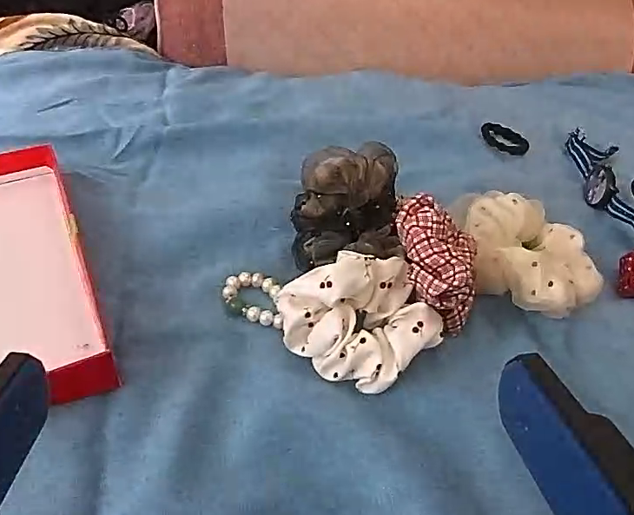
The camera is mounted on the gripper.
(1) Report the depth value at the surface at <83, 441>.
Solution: Around 25.2 cm
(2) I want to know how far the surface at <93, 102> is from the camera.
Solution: Around 56.0 cm
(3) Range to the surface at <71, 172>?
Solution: Around 45.0 cm
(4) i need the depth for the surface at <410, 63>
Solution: Around 69.7 cm
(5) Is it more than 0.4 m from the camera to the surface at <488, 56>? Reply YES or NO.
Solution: YES
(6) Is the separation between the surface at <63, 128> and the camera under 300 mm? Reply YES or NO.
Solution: NO
